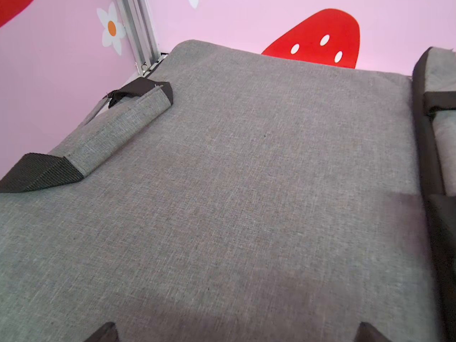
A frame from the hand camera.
The TCP must translate sideways to align with the black strap at (x=39, y=171), by 5.7 inches left.
Going by the hand-eye camera, the hand must shift toward the black strap at (x=39, y=171) up.
Ignoring sideways offset, the black strap at (x=39, y=171) is ahead of the fingertips along the approach axis by 4.0 inches.
